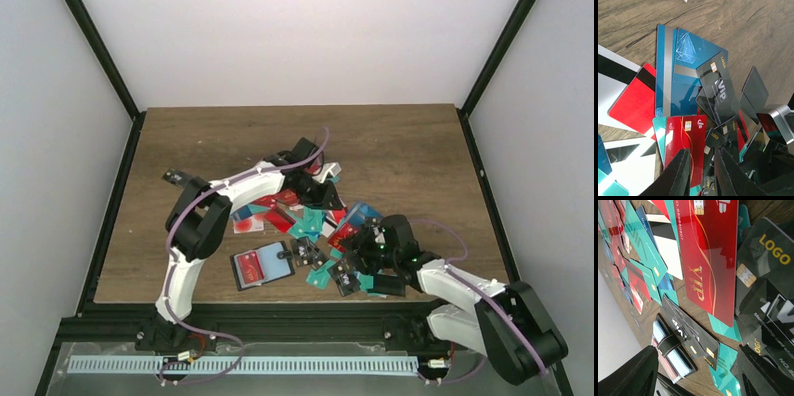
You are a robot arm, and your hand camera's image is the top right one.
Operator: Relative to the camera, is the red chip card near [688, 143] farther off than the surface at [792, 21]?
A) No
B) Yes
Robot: A
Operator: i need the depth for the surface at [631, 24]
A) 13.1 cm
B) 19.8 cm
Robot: A
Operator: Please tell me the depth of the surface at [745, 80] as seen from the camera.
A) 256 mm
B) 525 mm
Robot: A
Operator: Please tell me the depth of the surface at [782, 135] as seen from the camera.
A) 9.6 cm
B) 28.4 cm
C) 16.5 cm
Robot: C
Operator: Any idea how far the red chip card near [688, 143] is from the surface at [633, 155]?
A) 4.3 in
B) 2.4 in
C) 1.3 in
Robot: B
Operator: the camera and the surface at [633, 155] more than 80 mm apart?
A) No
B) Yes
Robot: B
